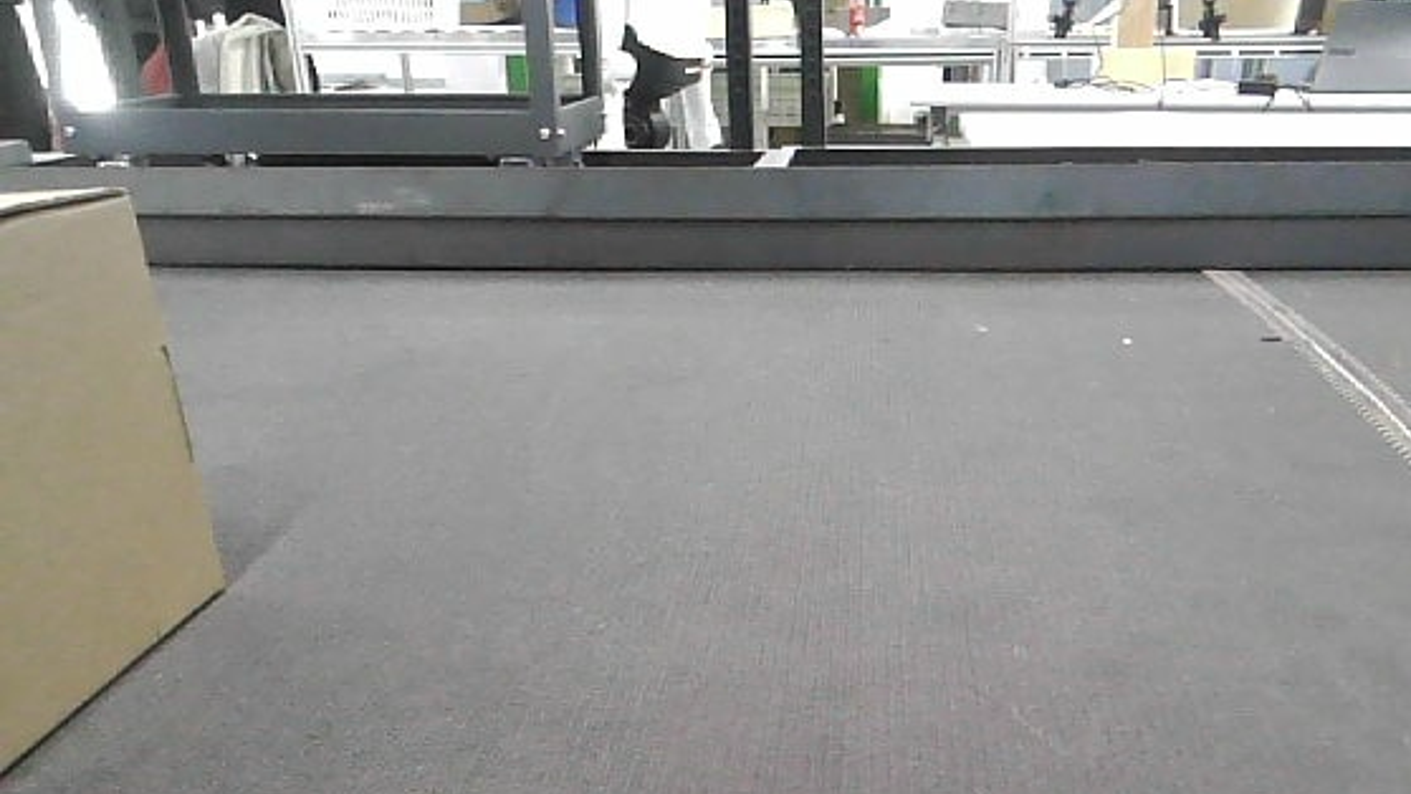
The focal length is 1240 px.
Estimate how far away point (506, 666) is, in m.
0.43
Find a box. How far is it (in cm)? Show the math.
Position in the image: (84, 451)
Edges: (112, 193), (112, 678)
Span in pixels = 678 - 193 = 485 px
Physical span ≈ 16.6 cm
Distance = focal length × physical span / span in pixels = 1240 × 16.6 / 485 = 42.4 cm
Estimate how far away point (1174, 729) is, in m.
0.39
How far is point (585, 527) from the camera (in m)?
0.54
